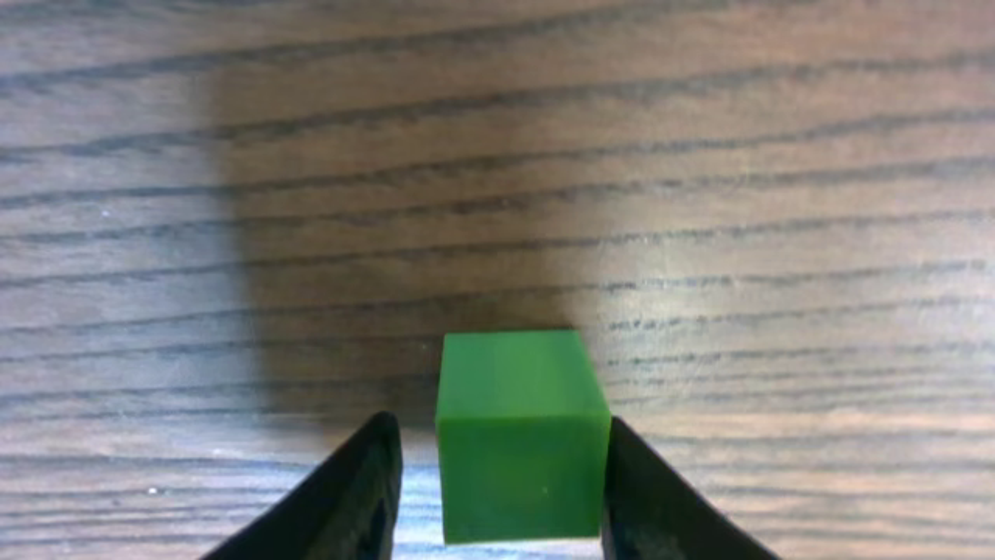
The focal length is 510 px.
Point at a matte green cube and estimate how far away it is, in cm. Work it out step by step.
Pixel: (523, 417)
Opposite edges: (438, 439), (609, 431)
Size in pixels = √((609 − 438)² + (439 − 431)²) = 171 px
True size ≈ 2.7 cm
Distance = focal length × true size ÷ size in pixels = 510 × 2.7 ÷ 171 = 8.1 cm
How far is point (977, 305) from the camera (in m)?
0.10
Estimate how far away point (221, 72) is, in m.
0.08
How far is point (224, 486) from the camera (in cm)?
11.2
